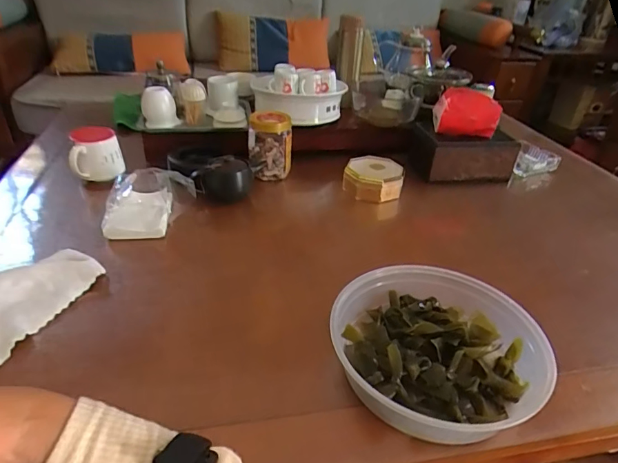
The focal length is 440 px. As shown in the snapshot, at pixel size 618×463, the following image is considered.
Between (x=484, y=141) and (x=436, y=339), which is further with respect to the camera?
(x=484, y=141)

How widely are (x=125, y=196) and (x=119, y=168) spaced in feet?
0.638

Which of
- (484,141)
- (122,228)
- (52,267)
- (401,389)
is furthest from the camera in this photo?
(484,141)

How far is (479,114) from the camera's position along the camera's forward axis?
0.935m

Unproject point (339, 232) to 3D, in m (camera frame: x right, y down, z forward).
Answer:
(0.066, 0.002, 0.959)

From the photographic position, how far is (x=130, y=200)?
724 mm

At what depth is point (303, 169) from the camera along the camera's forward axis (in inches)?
42.78

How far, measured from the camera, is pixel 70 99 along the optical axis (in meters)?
1.595

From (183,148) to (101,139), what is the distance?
169 millimetres

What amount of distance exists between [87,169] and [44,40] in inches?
52.11

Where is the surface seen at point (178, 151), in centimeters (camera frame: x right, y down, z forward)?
(-28.7, -17.5, 96.5)

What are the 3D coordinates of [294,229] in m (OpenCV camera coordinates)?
(-0.031, -0.004, 0.958)

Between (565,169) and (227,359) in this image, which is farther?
(565,169)

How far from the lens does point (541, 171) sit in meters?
1.029

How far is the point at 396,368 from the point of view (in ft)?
1.566

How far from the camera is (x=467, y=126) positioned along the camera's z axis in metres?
0.949

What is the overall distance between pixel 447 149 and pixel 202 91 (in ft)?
1.820

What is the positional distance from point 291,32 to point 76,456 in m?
2.393

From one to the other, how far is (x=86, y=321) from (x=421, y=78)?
1023mm

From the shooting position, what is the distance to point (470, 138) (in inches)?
37.95

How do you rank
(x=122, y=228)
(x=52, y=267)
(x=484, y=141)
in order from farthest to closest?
(x=484, y=141) → (x=122, y=228) → (x=52, y=267)

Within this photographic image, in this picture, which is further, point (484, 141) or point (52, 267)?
point (484, 141)

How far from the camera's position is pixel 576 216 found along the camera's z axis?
0.924m
